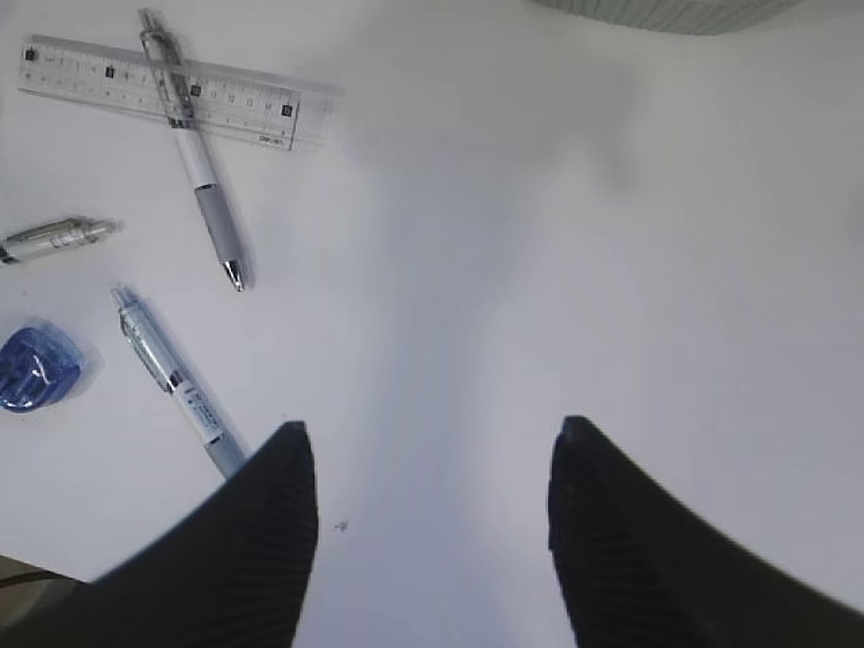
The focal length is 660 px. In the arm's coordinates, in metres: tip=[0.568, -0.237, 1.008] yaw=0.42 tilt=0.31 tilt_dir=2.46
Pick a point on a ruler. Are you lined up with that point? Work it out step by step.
Ruler: at (240, 104)
Spot straight below the gripper: (479, 285)
Gap right in the image ≈ -0.118 m
Gap up in the image ≈ 0.088 m
Image right, in the arm's axes = (cos(yaw), sin(yaw)) = (cos(0.42), sin(0.42)) = (0.913, 0.408)
Image up, in the arm's axes = (-sin(yaw), cos(yaw)) = (-0.408, 0.913)
Move = gap right × image right + gap up × image up = -0.118 × (0.913, 0.408) + 0.088 × (-0.408, 0.913) = (-0.144, 0.032) m
Target = tip + move = (0.568, -0.237) + (-0.144, 0.032) = (0.424, -0.205) m
Distance to move = √((-0.144)² + 0.032²) = 0.148 m
Lined up (within 0.02 m)? 0.148 ≥ 0.02, so no
